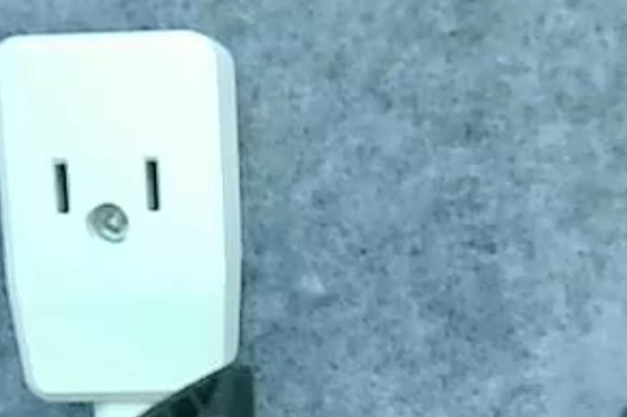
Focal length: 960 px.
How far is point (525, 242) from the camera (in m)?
0.143
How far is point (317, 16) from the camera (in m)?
0.140
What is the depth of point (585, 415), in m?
0.145
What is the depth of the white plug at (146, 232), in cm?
12.4
